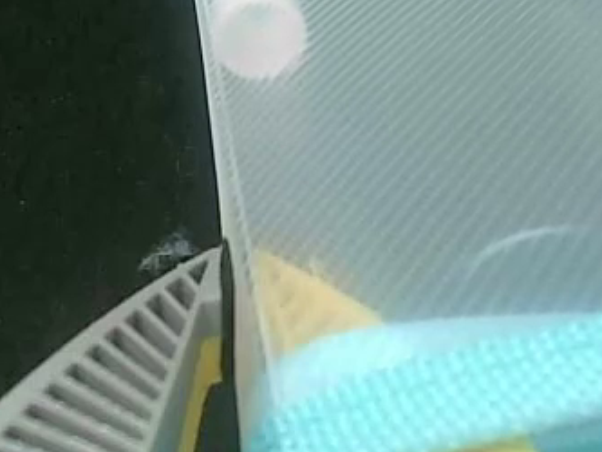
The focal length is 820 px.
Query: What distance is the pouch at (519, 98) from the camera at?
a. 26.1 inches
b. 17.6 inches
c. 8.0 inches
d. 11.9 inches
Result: c
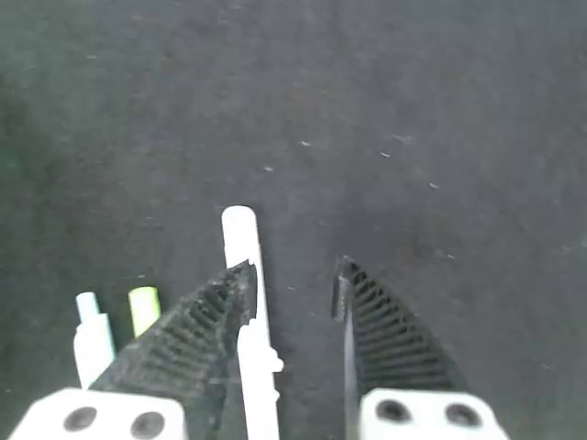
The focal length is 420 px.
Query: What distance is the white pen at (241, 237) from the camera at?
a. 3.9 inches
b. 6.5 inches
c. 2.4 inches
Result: b
